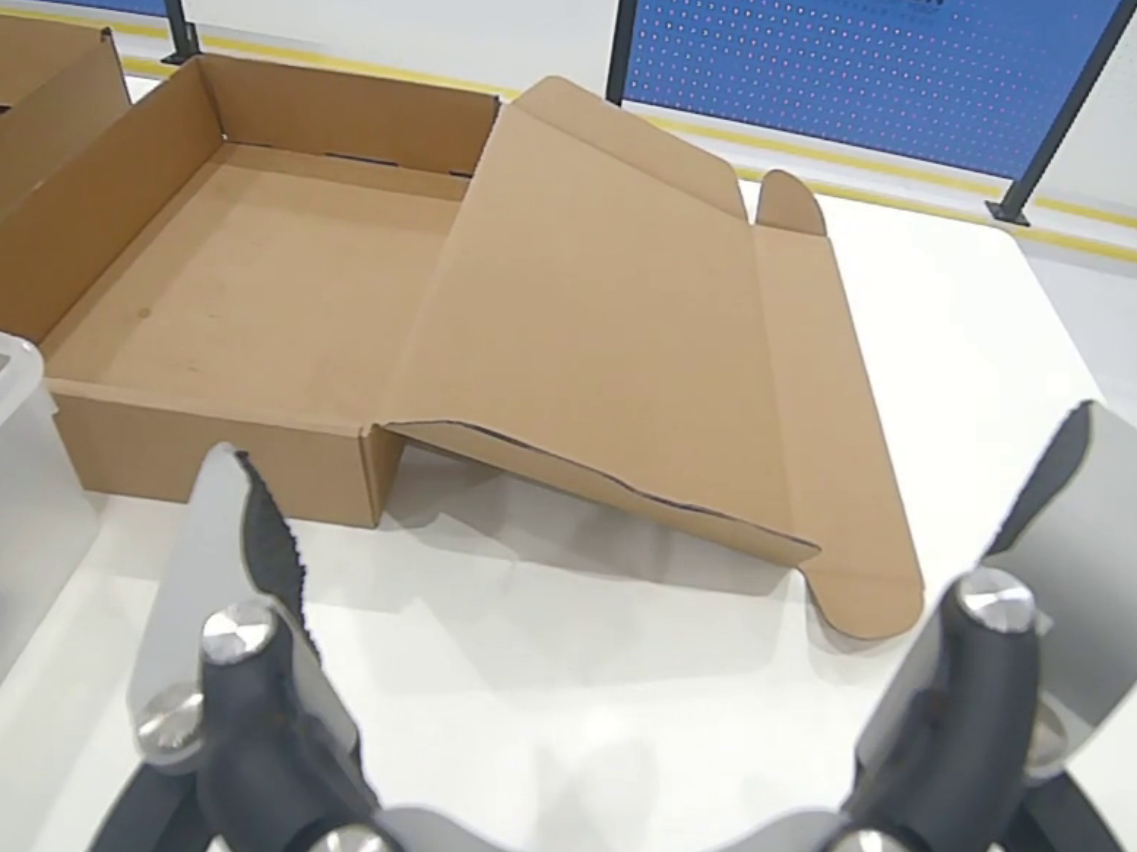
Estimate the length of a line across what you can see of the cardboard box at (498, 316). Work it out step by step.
Actual size ≈ 47.7 cm
Edges: (5, 221), (869, 388)
Size in the image = √((869 − 5)² + (388 − 221)²) = 880 px
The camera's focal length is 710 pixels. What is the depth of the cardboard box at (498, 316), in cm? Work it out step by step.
Depth = focal length × actual size / size in the image = 710 × 47.7 / 880 = 38.5 cm
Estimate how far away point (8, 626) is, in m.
0.244
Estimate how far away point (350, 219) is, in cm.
46.9
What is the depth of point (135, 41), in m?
2.335
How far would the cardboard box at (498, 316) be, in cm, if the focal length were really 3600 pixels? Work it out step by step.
Depth = focal length × actual size / size in the image = 3600 × 47.7 / 880 = 195.1 cm
